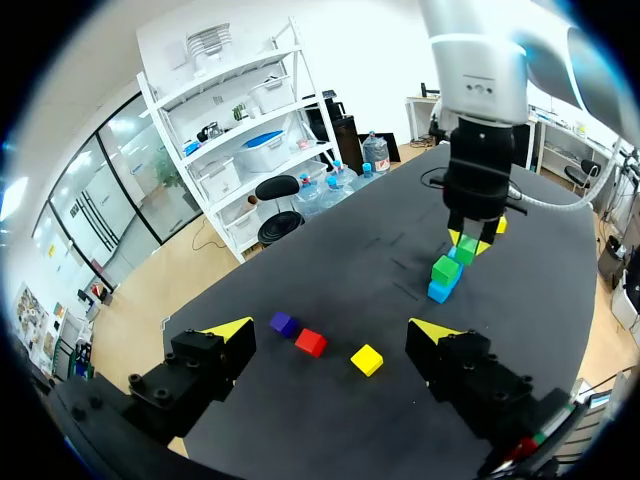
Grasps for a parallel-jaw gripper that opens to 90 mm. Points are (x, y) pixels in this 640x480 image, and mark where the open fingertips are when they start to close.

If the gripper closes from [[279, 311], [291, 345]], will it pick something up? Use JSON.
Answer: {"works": true}

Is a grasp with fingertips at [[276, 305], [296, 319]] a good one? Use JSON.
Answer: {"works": false, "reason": "finger_hits_object"}

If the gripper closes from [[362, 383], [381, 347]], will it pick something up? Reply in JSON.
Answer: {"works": true}

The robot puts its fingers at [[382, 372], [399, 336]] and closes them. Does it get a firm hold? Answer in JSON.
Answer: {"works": false, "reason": "slips"}

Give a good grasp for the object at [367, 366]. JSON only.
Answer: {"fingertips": [[354, 375], [381, 349]]}

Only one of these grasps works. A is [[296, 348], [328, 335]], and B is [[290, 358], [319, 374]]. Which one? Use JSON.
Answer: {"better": "A", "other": "misses"}

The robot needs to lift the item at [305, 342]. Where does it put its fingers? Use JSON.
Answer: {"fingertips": [[295, 337], [331, 354]]}

